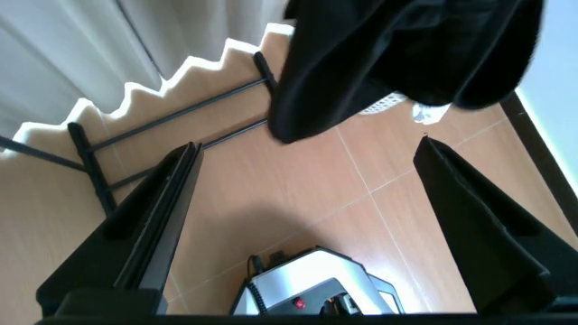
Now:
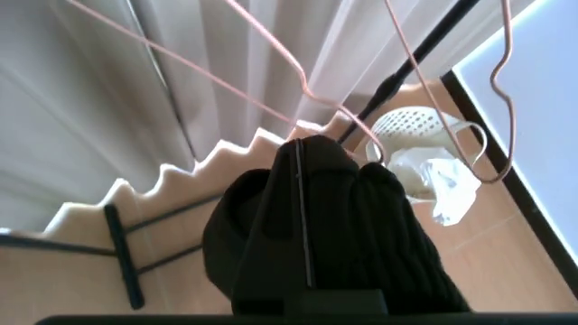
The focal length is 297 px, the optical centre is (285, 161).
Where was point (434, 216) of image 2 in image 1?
[415, 113]
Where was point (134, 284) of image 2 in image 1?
[108, 199]
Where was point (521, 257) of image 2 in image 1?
[504, 164]
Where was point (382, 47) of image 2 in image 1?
out of view
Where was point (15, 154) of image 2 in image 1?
out of view
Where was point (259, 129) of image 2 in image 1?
[228, 40]
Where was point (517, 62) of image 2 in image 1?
out of view
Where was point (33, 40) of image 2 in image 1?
out of view
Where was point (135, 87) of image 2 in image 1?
out of view
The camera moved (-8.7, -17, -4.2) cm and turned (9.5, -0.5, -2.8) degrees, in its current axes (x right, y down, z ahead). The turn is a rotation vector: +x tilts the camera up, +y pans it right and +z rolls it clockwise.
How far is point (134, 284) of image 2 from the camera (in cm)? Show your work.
In image 1: (108, 199)
Lens distortion: small
Without the rotation = (108, 199) rotated by (-9.5, 0.5, 2.8) degrees = (103, 241)
Shift in y = 241 - 284 = -43 px
Pixels from centre = 241 - 161 = 80 px
Depth = (focal length * move down - pixels from centre * move ahead) / shift = (297 * (-17) - 80 * (-4.2)) / (-43) = (-5049 - (-336)) / (-43) = -4713 / (-43) = 109.6 cm
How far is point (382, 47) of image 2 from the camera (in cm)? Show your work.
In image 1: out of view, so can't triangulate
Depth by eye: about 97.6 cm
